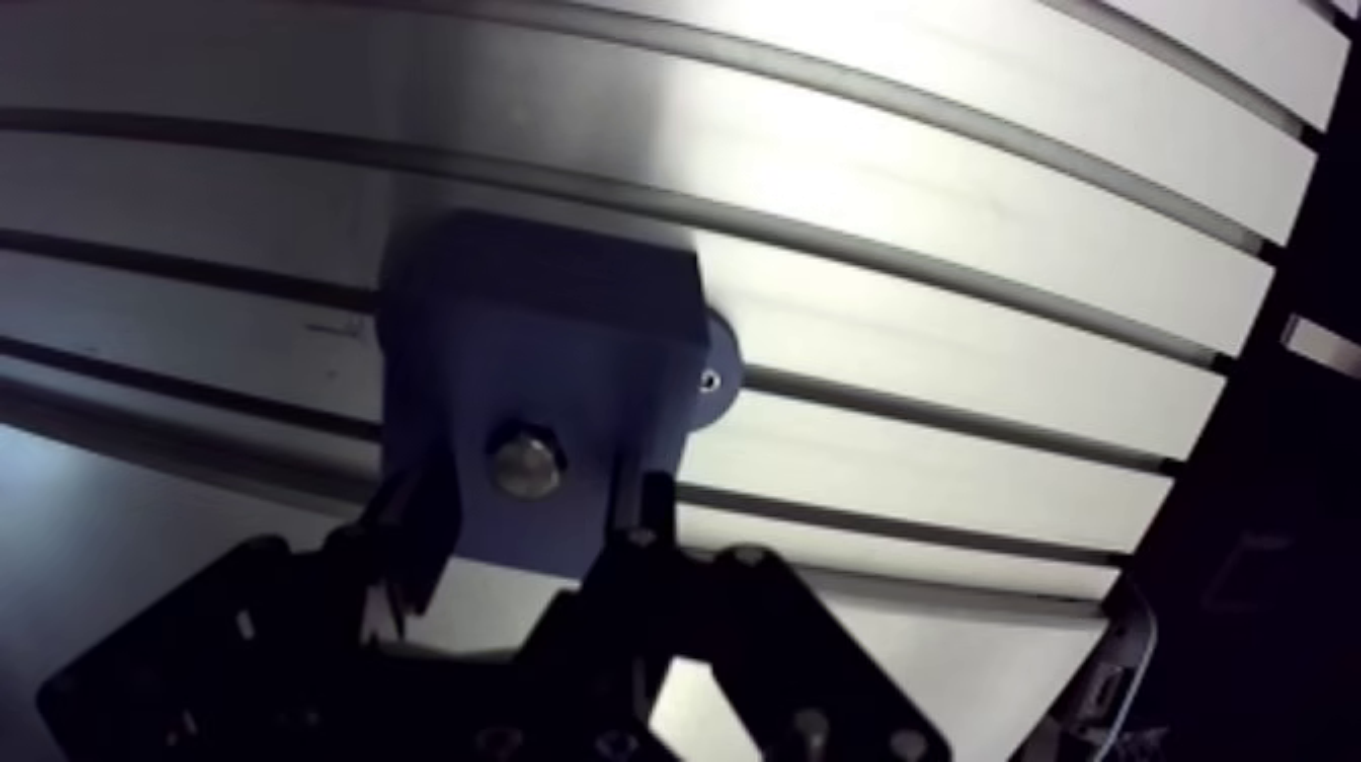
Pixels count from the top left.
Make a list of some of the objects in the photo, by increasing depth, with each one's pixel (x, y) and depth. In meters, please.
1. dark blue block: [487, 325]; 0.167 m
2. metal hex bolt: [527, 463]; 0.177 m

